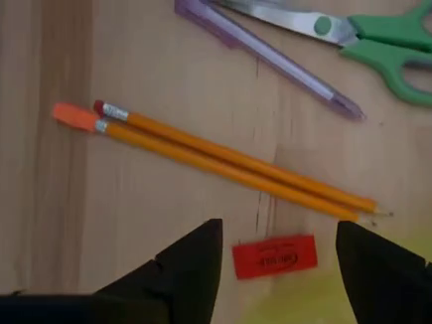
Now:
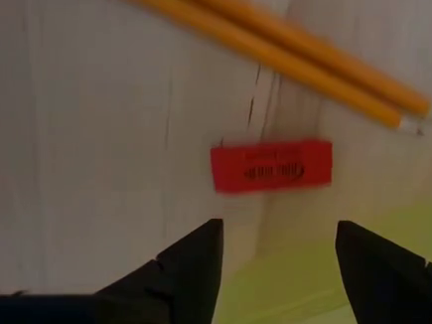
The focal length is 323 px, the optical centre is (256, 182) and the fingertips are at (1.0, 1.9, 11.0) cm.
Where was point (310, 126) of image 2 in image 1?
[298, 227]
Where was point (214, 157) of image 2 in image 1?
[234, 253]
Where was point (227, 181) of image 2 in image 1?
[245, 270]
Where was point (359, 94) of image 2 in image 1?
[327, 204]
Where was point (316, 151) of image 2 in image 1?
[303, 243]
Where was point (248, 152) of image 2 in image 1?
[258, 247]
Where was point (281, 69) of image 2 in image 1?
[274, 193]
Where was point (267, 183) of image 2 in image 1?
[273, 269]
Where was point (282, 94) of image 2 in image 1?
[277, 208]
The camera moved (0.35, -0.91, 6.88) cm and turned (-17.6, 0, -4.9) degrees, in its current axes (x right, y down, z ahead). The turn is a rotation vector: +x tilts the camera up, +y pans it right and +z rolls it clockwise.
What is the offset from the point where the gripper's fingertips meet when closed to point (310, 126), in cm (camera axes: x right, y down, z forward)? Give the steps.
Same point in image 1: (298, 227)
Lens distortion: small
Corrected for the turn = (298, 227) rotated by (17.6, 0, 4.9) degrees = (298, 131)
Disparity in x = 298 − 310 = -12 px
Pixels from centre = 298 − 256 = 42 px
Depth = (focal length × move right − pixels from centre × move ahead) / disparity = (323 × 0.35 − 42 × 6.88) / (-12) = (113.05 − 288.96) / (-12) = -175.91 / (-12) = 14.7 cm
Right of the camera = (x − centre x) × depth / focal length = (310 − 256) × 14.7 / 323 = 2.5 cm
Down from the camera = (y − centre y) × depth / focal length = (126 − 182) × 14.7 / 323 = -2.5 cm
Offset = (right, down, depth) − fingertips = (2.5, -2.5, 14.7) − (1.0, 1.9, 11.0) = (1.5, -4.4, 3.7) cm
Would the fingertips close on that exact spot? no
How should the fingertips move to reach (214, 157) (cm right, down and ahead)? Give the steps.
Same point in image 1: (234, 253)
Lens distortion: small
Corrected for the turn = (234, 253) rotated by (17.6, 0, 4.9) degrees = (233, 151)
Disparity in x = 233 − 214 = 19 px
Pixels from centre = 233 − 256 = -23 px
Depth = (focal length × move right − pixels from centre × move ahead) / disparity = (323 × 0.35 − (-23) × 6.88) / 19 = (113.05 − (-158.24)) / 19 = 271.29 / 19 = 14.3 cm
Right of the camera = (x − centre x) × depth / focal length = (214 − 256) × 14.3 / 323 = -1.9 cm
Down from the camera = (y − centre y) × depth / focal length = (157 − 182) × 14.3 / 323 = -1.1 cm
Offset = (right, down, depth) − fingertips = (-1.9, -1.1, 14.3) − (1.0, 1.9, 11.0) = (-2.9, -3.0, 3.3) cm
Would the fingertips close on that exact spot? no
